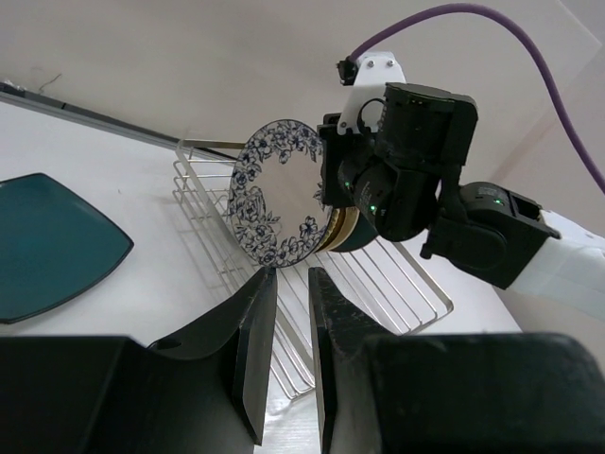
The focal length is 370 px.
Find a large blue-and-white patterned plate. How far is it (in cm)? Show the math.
Location: (278, 215)
Opposite edges: (267, 124), (286, 266)
Span in the image = √((286 - 267)² + (266 - 124)²) = 143 px
Physical span ≈ 22.1 cm
Distance = focal length · physical span / span in the image = 370 · 22.1 / 143 = 57.2 cm
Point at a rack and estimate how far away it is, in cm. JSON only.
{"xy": [381, 276], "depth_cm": 73.7}
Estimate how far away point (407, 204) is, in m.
0.291
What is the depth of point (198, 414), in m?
0.057
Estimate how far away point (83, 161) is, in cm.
57.2
